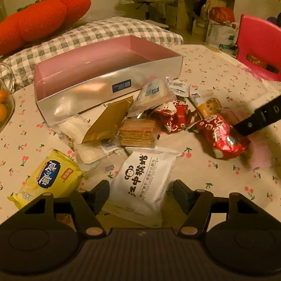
The distance from the camera to the checked cushion seen at <91, 34> is 34.0 centimeters.
Measured from the camera, the white snack packet seen at <142, 181> is 14.9 centimeters away.
The cherry-print tablecloth seen at <218, 65> is more remote from the camera than point <73, 100> by 15.2 centimeters.
The estimated depth of point <275, 192> from the camera is 14.3 centimeters.
Seen from the camera, of point <127, 73> and point <114, 224> the further one is point <127, 73>.
Out of point <267, 185> and point <49, 84>, closest to the camera is point <267, 185>.
Point <159, 73> lies at roughly 25.3 centimeters from the camera.
